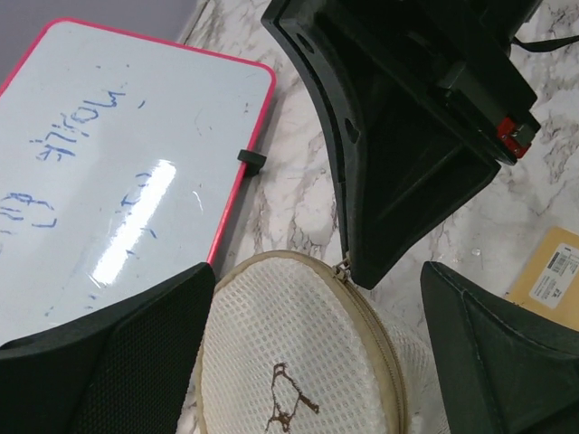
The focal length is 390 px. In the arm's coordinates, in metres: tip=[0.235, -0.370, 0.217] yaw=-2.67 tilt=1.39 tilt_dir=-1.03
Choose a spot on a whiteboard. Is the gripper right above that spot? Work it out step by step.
Whiteboard: at (96, 172)
Spot straight below the gripper: (422, 356)
Offset right in the image ≈ -0.308 m
Offset up in the image ≈ 0.197 m
Image right, in the arm's axes = (cos(yaw), sin(yaw)) = (cos(-2.67), sin(-2.67)) = (-0.891, -0.454)
Image up, in the arm's axes = (-sin(yaw), cos(yaw)) = (0.454, -0.891)
Move = offset right × image right + offset up × image up = -0.308 × (-0.891, -0.454) + 0.197 × (0.454, -0.891) = (0.364, -0.036) m
New position = tip + move = (0.235, -0.370) + (0.364, -0.036) = (0.599, -0.406) m
Distance to move = √(0.364² + (-0.036)²) = 0.366 m
Lined up (within 0.02 m)? 0.366 ≥ 0.02, so no
